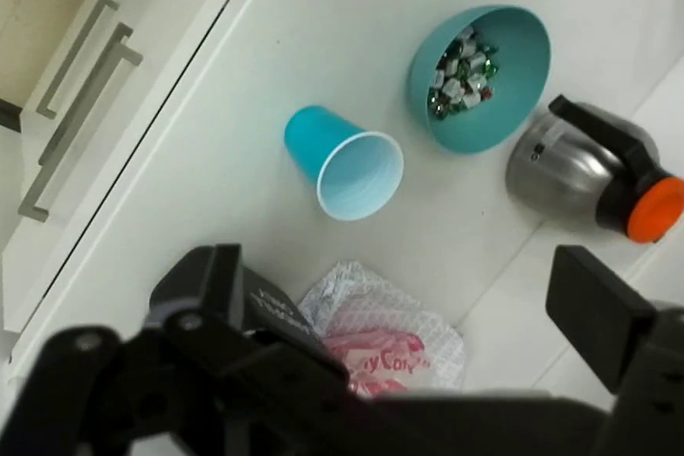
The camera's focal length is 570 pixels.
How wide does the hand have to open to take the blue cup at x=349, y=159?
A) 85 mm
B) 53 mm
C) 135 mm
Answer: A)
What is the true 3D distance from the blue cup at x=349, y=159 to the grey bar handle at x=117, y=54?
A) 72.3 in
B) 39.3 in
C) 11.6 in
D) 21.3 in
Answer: C)
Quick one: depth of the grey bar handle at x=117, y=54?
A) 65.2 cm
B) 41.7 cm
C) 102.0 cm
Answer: A)
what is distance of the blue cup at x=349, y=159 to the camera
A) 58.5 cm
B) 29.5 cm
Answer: A)
